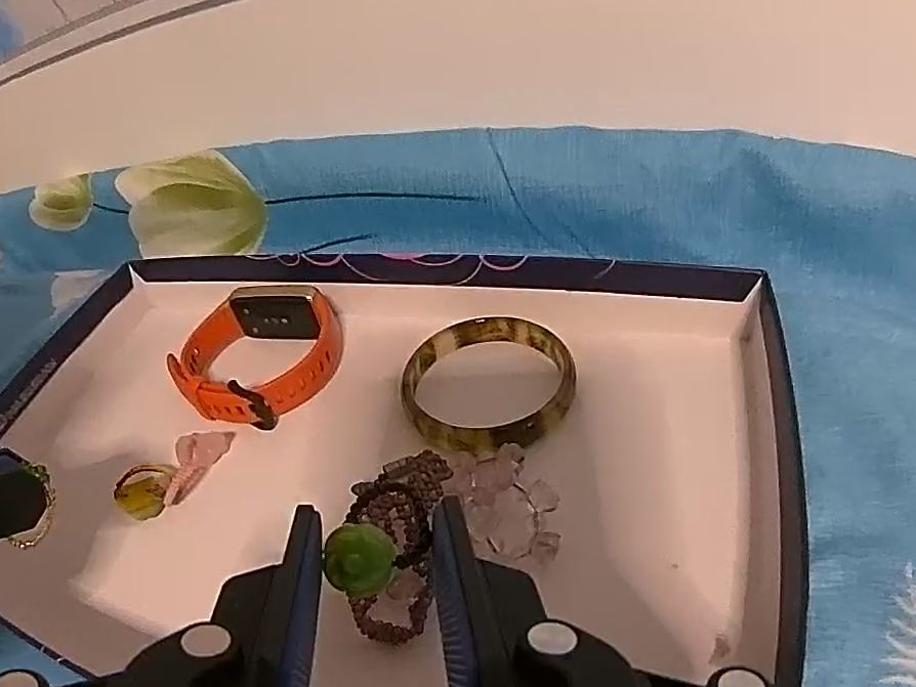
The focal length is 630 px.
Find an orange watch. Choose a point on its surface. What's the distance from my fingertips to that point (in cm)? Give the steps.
Where the fingertips would meet: pixel (377, 541), depth ≈ 12.9 cm
Orange watch: pixel (263, 309), depth ≈ 26.3 cm
Ahead = object depth − fingertip depth = 26.3 − 12.9 = 13.4 cm
Right of the fingertips ≈ -4.7 cm
Down from the fingertips ≈ -6.1 cm
Distance = √(ahead² + right² + down²) = √(13.4² + (-4.7)² + (-6.1)²) = 15.5 cm
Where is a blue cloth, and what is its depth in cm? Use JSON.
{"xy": [912, 420], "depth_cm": 15.6}
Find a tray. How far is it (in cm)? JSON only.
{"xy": [673, 462], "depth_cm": 17.9}
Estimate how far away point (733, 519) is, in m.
0.16
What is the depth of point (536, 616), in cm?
8.5
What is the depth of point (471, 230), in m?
0.30
